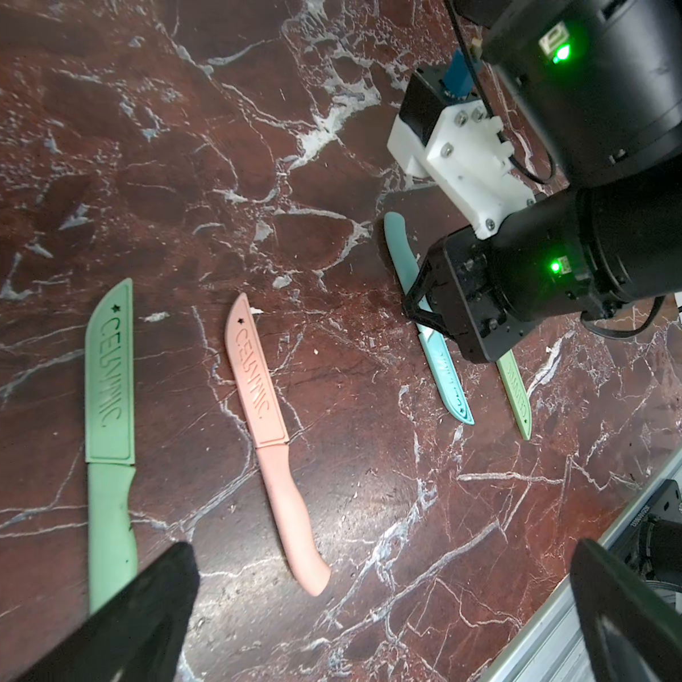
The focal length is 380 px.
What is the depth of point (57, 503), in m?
0.17
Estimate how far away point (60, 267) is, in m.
0.18
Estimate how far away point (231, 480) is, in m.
0.21
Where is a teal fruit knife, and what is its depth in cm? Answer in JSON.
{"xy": [108, 342], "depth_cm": 18.7}
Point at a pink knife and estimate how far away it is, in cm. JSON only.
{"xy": [309, 566], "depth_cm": 22.3}
